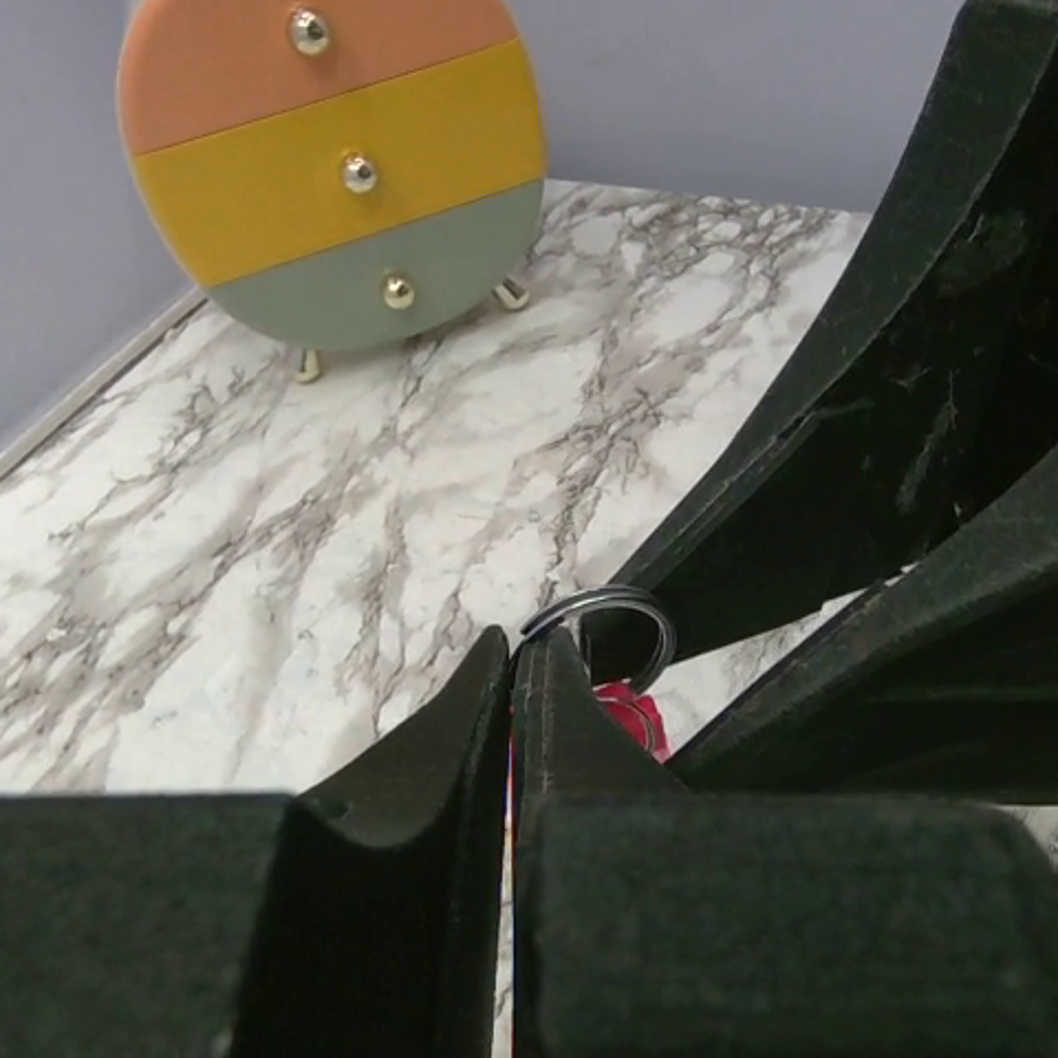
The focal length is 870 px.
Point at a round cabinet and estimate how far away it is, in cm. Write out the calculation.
Position in the image: (336, 166)
Opposite edges: (139, 190), (543, 190)
Size in pixels = 543 - 139 = 404 px
Physical size ~ 23.0 cm
Depth = focal length * physical size / size in pixels = 870 * 23.0 / 404 = 49.5 cm
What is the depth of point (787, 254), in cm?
60.3
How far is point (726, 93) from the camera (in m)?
0.65
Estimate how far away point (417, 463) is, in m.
0.52
